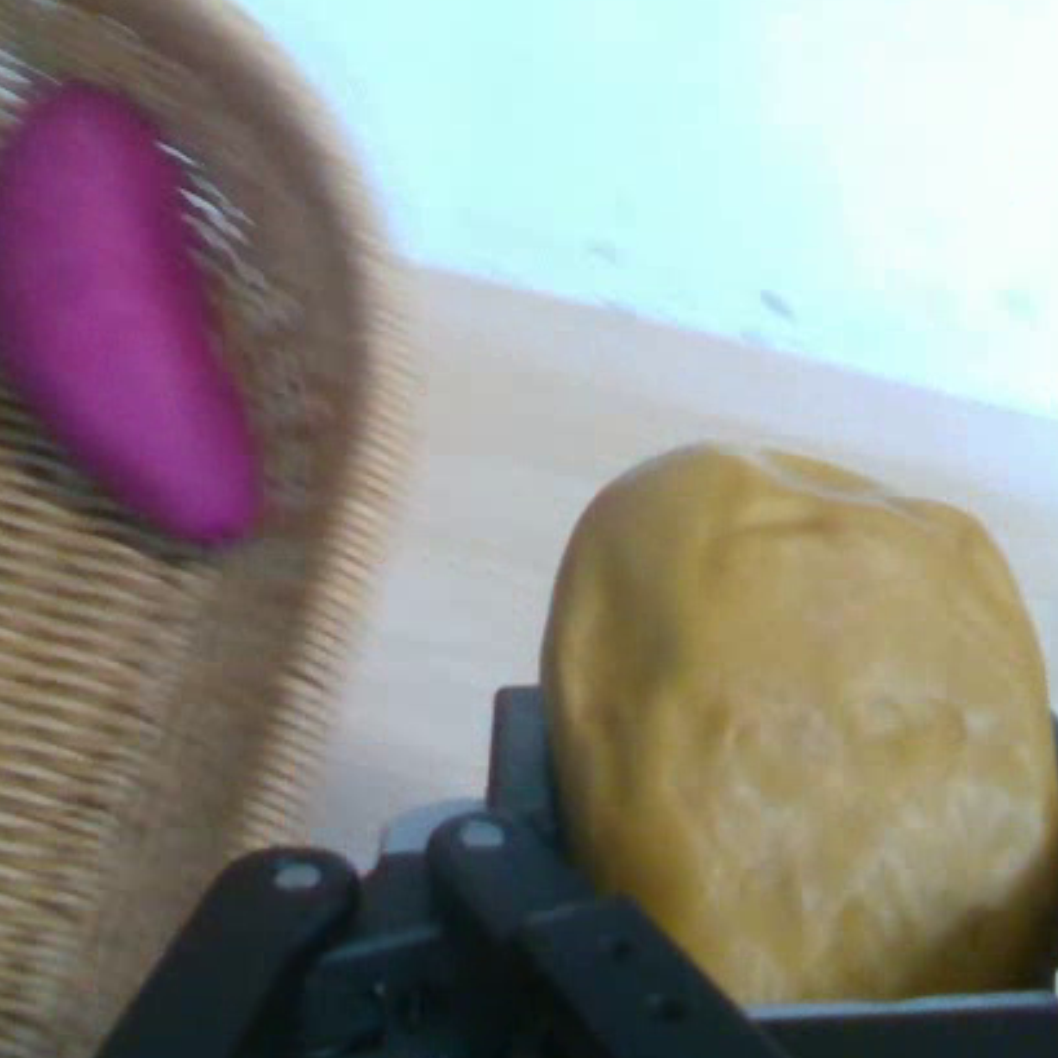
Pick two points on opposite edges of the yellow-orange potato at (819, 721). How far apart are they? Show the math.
Physical span ≈ 4.7 cm
Opposite edges: (548, 732), (1047, 713)
Span in the image = √((1047 - 548)² + (732 - 713)²) = 499 px
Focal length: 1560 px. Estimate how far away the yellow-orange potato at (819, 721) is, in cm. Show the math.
Depth = focal length × physical span / span in the image = 1560 × 4.7 / 499 = 14.7 cm
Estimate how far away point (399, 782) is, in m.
0.365
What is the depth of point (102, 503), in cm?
35.2
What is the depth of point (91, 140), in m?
0.343
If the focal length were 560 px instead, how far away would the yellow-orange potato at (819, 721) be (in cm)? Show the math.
Depth = focal length × physical span / span in the image = 560 × 4.7 / 499 = 5.3 cm
